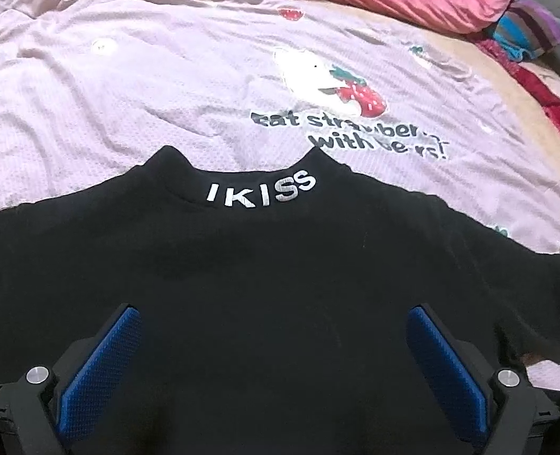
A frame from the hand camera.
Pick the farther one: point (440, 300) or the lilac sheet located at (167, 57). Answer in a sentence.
Out of point (440, 300) and the lilac sheet located at (167, 57), the one further from the camera is the lilac sheet located at (167, 57).
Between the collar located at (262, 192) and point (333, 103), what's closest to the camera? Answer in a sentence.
Of the two, the collar located at (262, 192) and point (333, 103), the one nearest the camera is the collar located at (262, 192).
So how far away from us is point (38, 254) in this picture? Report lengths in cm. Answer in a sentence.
From where the picture was taken, point (38, 254) is about 16.9 cm away.
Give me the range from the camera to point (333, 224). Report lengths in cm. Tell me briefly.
The camera is separated from point (333, 224) by 25.1 cm.
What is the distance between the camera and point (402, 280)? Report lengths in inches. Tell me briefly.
The camera is separated from point (402, 280) by 9.3 in.
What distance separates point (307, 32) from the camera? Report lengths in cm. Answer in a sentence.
From the viewpoint of this photo, point (307, 32) is 48.0 cm away.
